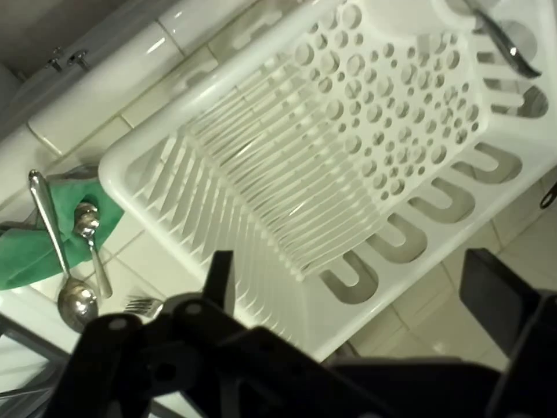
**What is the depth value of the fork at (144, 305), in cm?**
51.0cm.

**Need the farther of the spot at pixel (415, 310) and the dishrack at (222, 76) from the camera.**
The spot at pixel (415, 310).

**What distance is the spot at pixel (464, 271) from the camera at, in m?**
0.162m.

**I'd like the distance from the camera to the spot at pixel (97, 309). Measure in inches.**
18.7in.

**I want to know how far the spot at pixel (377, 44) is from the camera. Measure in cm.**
50.2cm.

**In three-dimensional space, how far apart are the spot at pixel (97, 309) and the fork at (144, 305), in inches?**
2.1in.

